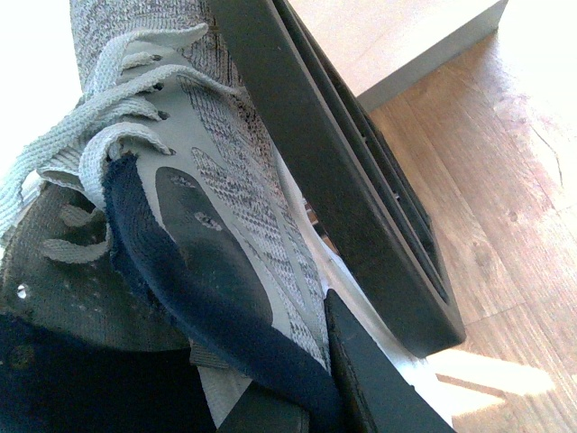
is the spot at pixel <488, 112> closer than 40 inches to the camera
Answer yes or no.
yes
The spot at pixel <480, 211> — depth? A rough figure will do. Say it as you would aloud.
twenty-four inches
How far does the camera sit from the spot at pixel <559, 335>? A rough figure will do. Say it as you would aloud.
twenty-three inches
